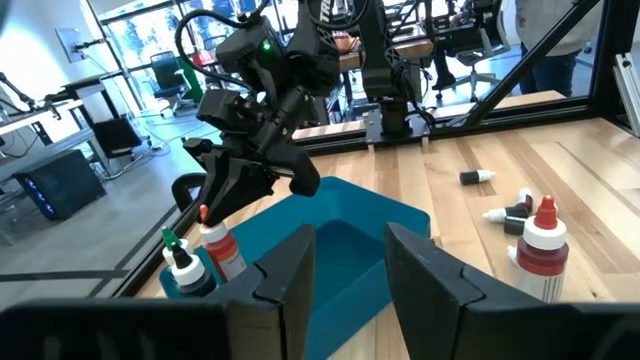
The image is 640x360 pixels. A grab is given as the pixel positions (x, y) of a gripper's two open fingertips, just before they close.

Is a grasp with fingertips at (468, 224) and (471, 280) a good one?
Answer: No

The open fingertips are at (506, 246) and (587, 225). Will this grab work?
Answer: Yes

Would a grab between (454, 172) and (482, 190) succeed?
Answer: Yes

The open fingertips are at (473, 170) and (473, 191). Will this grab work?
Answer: Yes

